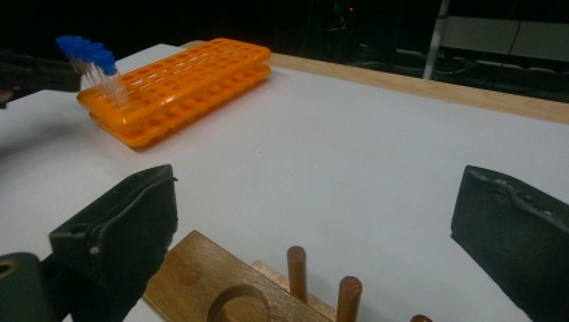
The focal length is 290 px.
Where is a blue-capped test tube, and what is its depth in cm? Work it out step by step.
Pixel: (104, 57)
Edges: (101, 51), (119, 105)
Span in pixels = sqrt((119 - 101)**2 + (105 - 51)**2) = 57 px
Real span ~ 5.6 cm
Distance = focal length * real span / span in pixels = 290 * 5.6 / 57 = 28.5 cm
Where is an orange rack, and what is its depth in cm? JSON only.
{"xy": [180, 86], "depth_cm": 36.2}
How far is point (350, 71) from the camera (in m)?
0.510
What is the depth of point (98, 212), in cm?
6.1
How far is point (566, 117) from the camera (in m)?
0.358
